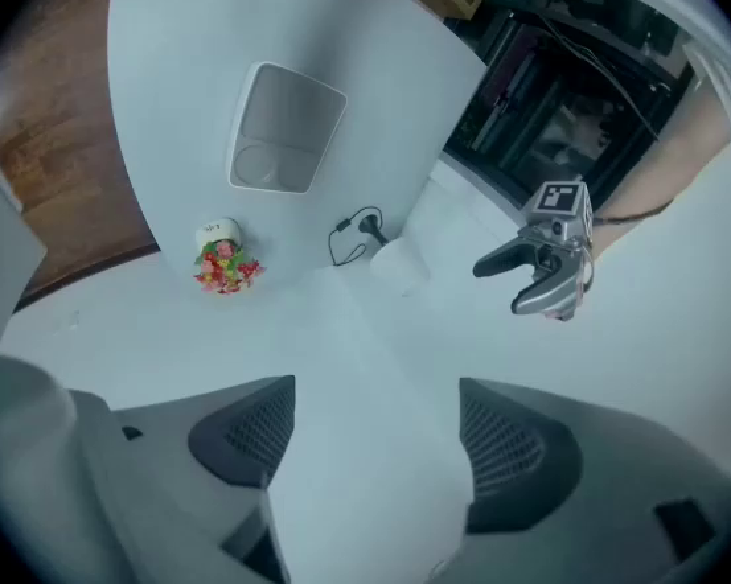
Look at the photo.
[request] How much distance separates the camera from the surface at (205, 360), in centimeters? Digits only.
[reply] 77.1
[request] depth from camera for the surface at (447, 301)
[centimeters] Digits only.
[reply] 95.8
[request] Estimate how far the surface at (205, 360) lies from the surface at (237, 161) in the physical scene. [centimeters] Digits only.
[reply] 88.6
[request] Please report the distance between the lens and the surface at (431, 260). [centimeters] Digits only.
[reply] 96.2
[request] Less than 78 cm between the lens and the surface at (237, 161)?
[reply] Yes.
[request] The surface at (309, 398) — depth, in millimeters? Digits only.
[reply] 845
